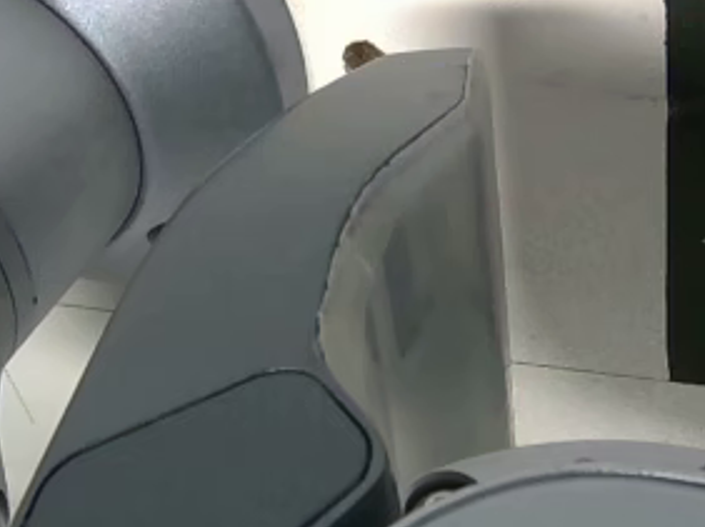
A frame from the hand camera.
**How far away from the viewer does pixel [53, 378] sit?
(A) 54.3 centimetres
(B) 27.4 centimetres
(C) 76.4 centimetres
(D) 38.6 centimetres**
B

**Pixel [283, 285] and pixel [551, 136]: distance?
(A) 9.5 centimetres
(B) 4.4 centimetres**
A

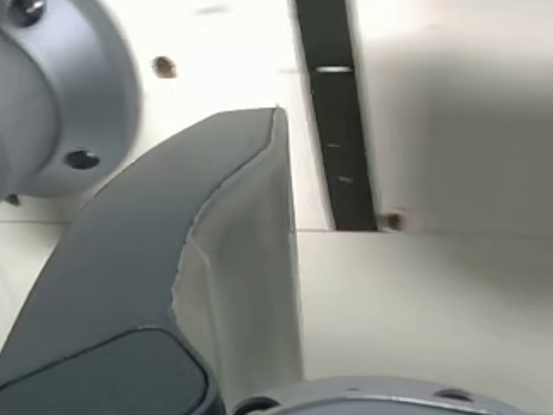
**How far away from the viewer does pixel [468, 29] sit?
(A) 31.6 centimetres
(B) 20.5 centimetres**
B

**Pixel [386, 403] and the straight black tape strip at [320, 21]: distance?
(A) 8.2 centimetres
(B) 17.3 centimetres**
B

